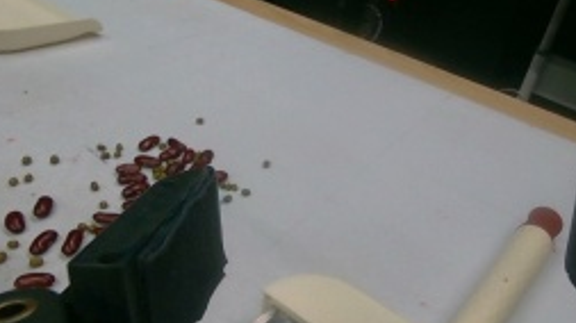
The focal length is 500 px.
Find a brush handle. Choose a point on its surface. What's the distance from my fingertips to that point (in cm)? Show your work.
Where the fingertips would meet: pixel (395, 210), depth ≈ 11.2 cm
Brush handle: pixel (483, 315), depth ≈ 25.2 cm
Forward = object depth − fingertip depth = 25.2 − 11.2 = 14.0 cm
Right of the fingertips ≈ 5.6 cm
Down from the fingertips ≈ 6.2 cm
Total distance = √(forward² + right² + down²) = √(14.0² + 5.6² + 6.2²) = 16.3 cm
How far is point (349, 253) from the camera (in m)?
0.276
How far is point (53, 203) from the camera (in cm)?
26.5
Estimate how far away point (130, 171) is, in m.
0.294
